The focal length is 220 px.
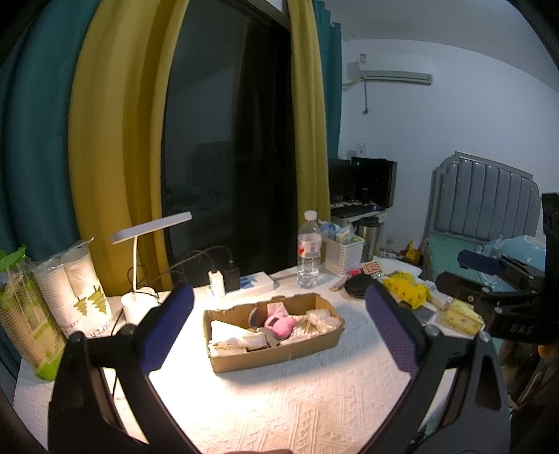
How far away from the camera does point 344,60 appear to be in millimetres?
1787

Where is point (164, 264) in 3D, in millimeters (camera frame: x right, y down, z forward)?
(-371, 126, 627)

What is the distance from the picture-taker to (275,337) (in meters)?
0.36

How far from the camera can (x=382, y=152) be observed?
195.4 centimetres

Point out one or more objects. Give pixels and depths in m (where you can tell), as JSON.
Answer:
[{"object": "pink plush", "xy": [278, 325], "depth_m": 0.392}, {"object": "cardboard box", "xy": [276, 353], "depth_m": 0.324}, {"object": "table", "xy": [280, 412]}]

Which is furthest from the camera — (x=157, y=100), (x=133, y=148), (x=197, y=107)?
(x=197, y=107)

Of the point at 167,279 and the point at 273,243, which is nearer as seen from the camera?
the point at 167,279

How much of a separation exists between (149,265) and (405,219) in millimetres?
2259

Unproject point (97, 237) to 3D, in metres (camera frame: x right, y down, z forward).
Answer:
(-0.478, 0.032, 0.422)

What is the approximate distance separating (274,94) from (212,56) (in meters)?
0.45

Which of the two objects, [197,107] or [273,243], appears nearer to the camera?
[197,107]

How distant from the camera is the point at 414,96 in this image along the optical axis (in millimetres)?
1572

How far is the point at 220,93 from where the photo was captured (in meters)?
0.84

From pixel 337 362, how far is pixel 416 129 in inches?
87.99

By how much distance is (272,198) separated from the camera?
1231mm

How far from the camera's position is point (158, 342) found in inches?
2.76

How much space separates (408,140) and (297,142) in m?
1.47

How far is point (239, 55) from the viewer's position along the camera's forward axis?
0.86 metres
